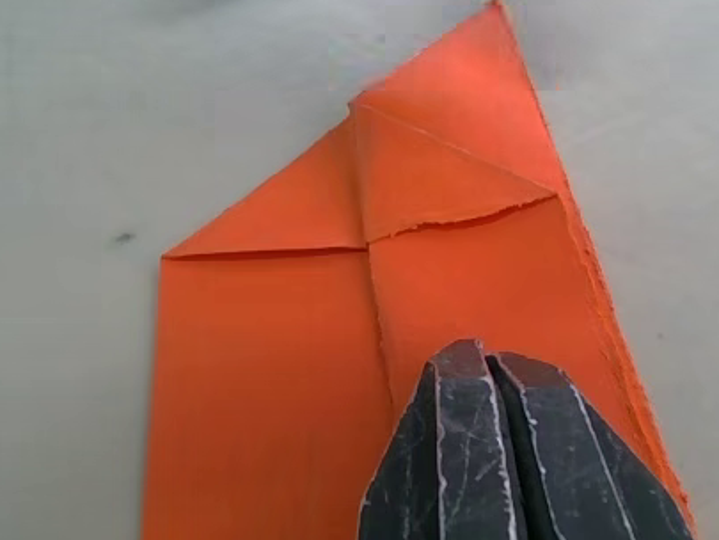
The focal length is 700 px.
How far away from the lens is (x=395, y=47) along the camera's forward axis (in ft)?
0.561

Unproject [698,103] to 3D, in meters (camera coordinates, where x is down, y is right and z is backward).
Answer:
(-0.036, 0.073, -0.143)

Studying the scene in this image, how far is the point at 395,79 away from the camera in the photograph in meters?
0.157

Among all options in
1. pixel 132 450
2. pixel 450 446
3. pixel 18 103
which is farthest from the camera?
pixel 18 103

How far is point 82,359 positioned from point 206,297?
0.024 metres

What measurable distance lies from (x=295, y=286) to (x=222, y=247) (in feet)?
0.067

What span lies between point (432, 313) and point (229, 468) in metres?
0.040

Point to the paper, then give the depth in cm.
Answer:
[481, 283], 11.8 cm

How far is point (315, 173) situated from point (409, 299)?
0.135 ft

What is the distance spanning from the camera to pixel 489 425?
0.231 feet

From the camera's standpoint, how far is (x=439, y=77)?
153 mm

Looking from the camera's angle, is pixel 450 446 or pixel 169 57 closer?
pixel 450 446

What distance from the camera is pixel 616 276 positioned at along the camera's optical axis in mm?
120

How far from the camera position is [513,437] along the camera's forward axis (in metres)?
0.070

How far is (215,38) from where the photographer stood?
0.183 metres

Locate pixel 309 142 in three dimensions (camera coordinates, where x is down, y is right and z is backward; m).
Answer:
(-0.028, -0.010, -0.154)

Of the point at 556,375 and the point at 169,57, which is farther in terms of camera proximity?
the point at 169,57

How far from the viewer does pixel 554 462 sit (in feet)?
0.214
